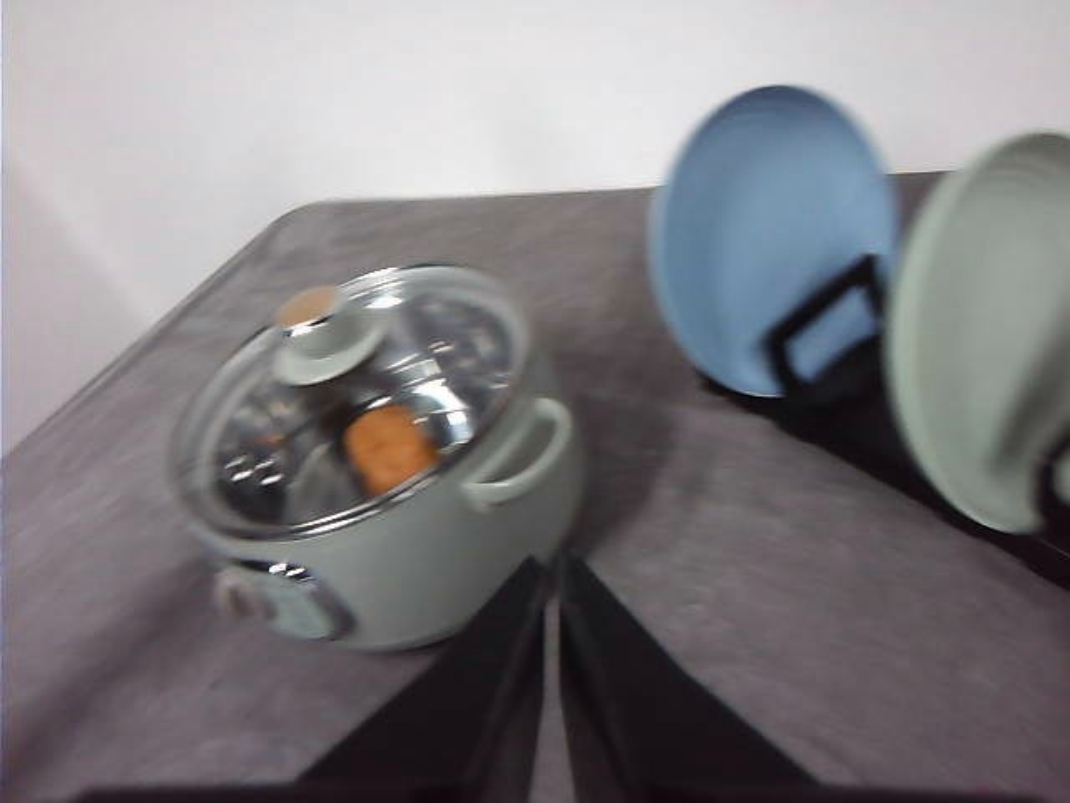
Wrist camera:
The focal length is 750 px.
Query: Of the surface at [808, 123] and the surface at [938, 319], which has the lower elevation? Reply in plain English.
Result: It's the surface at [938, 319].
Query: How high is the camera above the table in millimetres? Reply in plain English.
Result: It's 393 mm up.
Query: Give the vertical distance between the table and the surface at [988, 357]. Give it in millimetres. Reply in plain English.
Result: Its height is 77 mm.
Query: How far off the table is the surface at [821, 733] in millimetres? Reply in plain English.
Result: Its height is 0 mm.
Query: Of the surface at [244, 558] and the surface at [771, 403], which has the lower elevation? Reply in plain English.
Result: It's the surface at [771, 403].
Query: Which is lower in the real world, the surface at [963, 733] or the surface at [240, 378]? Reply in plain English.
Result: The surface at [963, 733] is lower.
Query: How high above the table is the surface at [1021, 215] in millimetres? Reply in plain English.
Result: Its height is 135 mm.
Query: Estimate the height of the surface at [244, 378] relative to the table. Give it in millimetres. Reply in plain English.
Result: It's 136 mm up.
